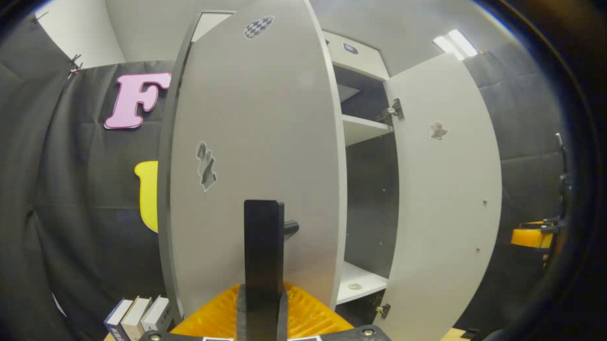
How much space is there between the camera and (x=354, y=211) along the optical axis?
25.68 inches

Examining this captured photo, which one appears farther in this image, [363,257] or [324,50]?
[363,257]

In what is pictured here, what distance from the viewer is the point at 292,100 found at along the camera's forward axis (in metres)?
0.170

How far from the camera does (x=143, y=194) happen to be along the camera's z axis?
594mm

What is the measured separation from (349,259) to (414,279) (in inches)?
11.17

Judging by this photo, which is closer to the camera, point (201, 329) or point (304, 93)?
point (201, 329)

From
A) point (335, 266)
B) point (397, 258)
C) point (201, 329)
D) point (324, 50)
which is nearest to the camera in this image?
point (201, 329)

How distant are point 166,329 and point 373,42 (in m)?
1.146

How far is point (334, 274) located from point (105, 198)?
33.52 inches

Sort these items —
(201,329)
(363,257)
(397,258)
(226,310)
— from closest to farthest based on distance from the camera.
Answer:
(201,329) → (226,310) → (397,258) → (363,257)

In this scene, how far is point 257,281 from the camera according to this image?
0.375 ft

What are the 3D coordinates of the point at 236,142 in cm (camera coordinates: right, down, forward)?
(-6.4, -3.2, 19.3)

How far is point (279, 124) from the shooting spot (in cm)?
17.2

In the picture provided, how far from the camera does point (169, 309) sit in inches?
14.30

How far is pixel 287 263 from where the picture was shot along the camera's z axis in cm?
15.1

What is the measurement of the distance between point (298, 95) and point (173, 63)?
3.267 ft

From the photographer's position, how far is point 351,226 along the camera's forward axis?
657 millimetres

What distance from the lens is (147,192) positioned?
602 millimetres

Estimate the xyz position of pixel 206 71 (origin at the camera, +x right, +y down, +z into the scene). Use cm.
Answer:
(-12.8, -16.6, 24.5)

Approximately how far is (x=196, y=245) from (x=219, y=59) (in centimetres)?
28.0

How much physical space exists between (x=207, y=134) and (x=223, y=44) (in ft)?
0.537

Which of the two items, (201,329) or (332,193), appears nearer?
(201,329)

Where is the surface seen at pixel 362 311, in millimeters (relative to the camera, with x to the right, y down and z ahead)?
(218, 484, 500)
